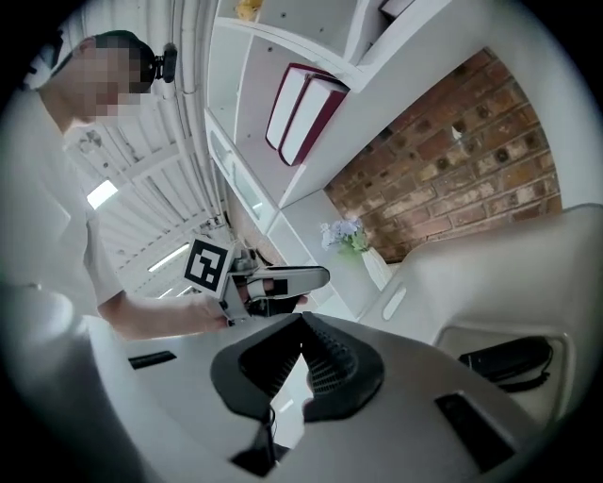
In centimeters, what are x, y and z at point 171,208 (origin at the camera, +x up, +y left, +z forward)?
(63.1, 236.6, 201.6)

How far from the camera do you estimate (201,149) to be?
115.4cm

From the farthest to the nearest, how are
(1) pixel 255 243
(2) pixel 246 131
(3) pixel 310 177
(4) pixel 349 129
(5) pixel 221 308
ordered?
(1) pixel 255 243
(2) pixel 246 131
(3) pixel 310 177
(4) pixel 349 129
(5) pixel 221 308

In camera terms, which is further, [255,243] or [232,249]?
[255,243]

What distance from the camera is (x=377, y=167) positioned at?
43.0cm

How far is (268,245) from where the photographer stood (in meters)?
1.95

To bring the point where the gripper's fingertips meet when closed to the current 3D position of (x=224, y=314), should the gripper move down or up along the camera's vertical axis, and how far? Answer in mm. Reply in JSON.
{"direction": "down", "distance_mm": 37}

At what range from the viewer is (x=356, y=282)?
536 millimetres

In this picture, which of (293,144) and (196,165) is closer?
(293,144)

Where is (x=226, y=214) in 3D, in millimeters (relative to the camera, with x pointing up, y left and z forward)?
(740, 1930, 3344)

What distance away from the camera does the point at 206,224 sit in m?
3.33

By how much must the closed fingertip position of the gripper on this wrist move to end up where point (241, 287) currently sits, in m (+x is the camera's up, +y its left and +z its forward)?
(-0.004, 0.072, 0.067)

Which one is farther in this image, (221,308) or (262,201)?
(262,201)

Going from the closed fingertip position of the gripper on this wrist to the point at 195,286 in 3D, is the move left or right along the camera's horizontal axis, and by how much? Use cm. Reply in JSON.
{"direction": "left", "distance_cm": 12.4}

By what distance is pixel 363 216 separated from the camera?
0.59 metres

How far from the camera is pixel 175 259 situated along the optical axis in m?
3.32

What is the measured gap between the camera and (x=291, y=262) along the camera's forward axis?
732 mm

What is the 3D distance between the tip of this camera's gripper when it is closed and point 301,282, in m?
0.08

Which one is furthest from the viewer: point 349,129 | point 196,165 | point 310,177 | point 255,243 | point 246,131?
point 255,243

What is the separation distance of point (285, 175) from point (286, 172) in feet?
0.07

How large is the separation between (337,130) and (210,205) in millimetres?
2755

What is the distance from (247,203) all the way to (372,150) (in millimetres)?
588

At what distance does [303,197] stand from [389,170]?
0.32m

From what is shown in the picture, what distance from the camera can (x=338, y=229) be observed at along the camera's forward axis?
0.45 metres

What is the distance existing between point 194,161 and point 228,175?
4.405ft

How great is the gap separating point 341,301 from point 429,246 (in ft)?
1.18

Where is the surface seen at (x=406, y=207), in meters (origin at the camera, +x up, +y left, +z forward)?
(0.129, -0.365, 0.429)
